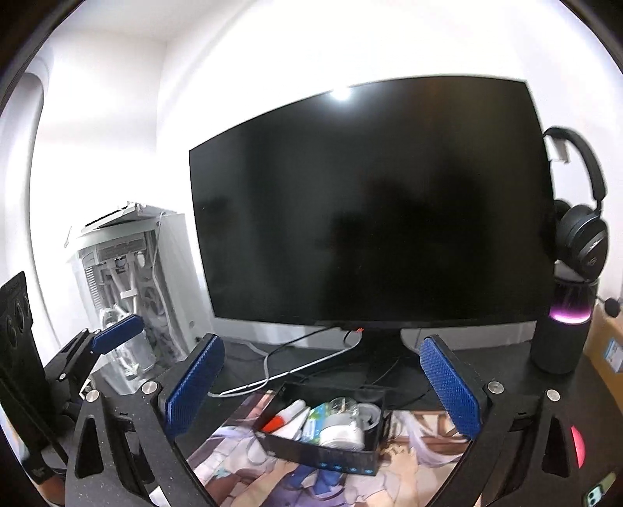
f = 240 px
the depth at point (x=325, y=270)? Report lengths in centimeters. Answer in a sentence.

Its depth is about 34.4 centimeters.

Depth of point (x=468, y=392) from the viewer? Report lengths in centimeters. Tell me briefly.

6.3 centimeters.

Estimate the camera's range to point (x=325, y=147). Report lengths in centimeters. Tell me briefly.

Close to 29.7 centimeters.

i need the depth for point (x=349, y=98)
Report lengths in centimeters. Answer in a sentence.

That's 26.7 centimeters.

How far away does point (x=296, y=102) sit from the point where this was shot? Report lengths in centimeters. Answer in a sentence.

Point (x=296, y=102) sits about 29.5 centimeters away.

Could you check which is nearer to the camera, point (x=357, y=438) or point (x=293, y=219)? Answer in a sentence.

It's point (x=357, y=438).

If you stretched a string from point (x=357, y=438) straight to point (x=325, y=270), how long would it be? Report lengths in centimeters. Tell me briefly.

About 23.4 centimeters apart.

